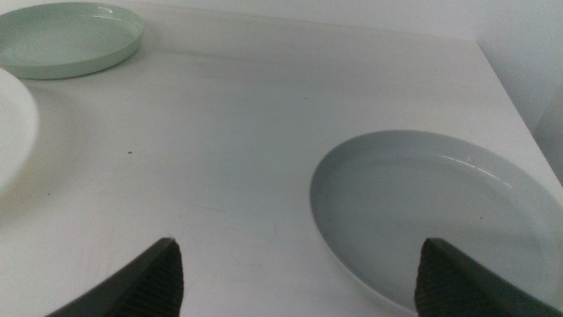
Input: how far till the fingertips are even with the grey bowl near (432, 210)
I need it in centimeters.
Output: Roughly 17.2cm.
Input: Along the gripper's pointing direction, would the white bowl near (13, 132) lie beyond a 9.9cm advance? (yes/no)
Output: Yes.
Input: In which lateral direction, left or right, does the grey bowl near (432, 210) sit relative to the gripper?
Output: From what I can see, right.
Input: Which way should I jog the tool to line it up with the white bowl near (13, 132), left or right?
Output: Left, judging by the image.
